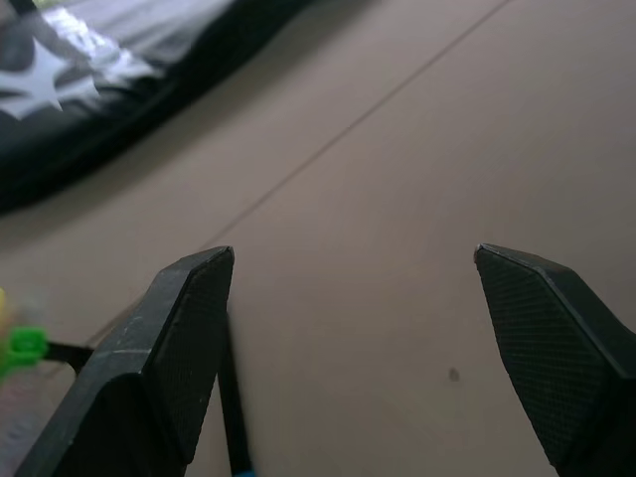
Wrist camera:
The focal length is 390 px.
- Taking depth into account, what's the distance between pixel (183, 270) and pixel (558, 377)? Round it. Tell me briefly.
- Approximately 7 cm.
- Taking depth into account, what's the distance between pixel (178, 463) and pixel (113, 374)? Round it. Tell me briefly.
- Approximately 2 cm.
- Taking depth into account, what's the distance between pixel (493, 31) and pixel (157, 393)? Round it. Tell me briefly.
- Approximately 39 cm.
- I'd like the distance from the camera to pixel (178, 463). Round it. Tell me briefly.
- The depth is 7 cm.
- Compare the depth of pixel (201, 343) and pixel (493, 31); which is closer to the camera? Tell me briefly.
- Closer: pixel (201, 343)
